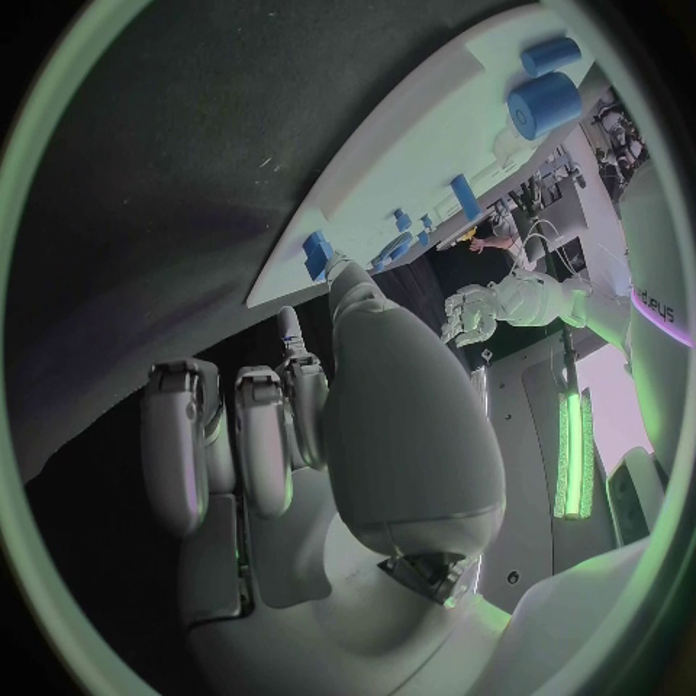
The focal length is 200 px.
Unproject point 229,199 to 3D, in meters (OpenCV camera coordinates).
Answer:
(-0.052, -0.055, 0.071)

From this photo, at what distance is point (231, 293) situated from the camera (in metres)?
0.149

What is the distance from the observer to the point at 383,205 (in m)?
0.132

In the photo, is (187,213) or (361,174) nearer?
(187,213)

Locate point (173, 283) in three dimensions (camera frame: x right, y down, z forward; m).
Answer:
(-0.099, -0.030, 0.086)

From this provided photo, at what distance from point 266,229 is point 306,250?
38 millimetres

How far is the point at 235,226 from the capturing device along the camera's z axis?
8.9 cm

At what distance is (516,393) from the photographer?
1669 mm

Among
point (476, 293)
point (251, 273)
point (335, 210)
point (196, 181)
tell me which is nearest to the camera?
point (196, 181)

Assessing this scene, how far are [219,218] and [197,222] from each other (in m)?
0.011

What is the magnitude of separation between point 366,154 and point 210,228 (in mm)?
83

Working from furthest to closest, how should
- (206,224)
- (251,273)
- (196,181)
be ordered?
1. (251,273)
2. (206,224)
3. (196,181)

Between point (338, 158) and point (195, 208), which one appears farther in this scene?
point (338, 158)

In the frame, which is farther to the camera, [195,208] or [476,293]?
[476,293]

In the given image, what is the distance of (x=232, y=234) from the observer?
3.61 inches

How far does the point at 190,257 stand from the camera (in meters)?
0.082

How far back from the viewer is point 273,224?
4.28 inches

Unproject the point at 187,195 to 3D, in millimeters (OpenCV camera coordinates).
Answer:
(-61, -48, 53)

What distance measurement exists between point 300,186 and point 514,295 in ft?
1.567

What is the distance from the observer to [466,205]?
5.56 inches

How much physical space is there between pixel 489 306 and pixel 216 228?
519 mm

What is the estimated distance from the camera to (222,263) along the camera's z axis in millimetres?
107

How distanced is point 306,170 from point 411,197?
10.1 centimetres
